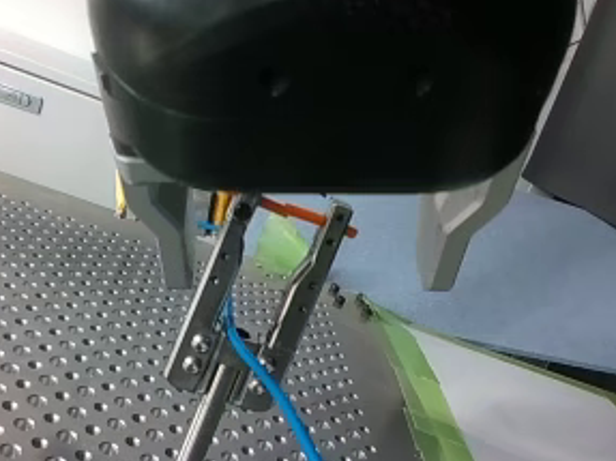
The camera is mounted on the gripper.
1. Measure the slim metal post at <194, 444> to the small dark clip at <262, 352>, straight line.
1.4 in
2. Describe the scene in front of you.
Two grey gripper fingers hang below a dark, rounded housing, above a metal surface covered in a grid of holes. Between them is a two-armed metal fixture with an orange piece across its top and a blue cable running past it. Green tape, a blue-grey surface and a white area are on the right.
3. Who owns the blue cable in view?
The photo can't show that.
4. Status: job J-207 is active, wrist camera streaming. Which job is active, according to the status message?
Job J-207.
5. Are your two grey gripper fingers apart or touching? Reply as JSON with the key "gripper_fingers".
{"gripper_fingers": "apart"}
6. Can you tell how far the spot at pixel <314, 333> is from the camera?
20.9 in
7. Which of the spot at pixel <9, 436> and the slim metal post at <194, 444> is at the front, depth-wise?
the slim metal post at <194, 444>
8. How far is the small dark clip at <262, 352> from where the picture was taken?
7.0 in
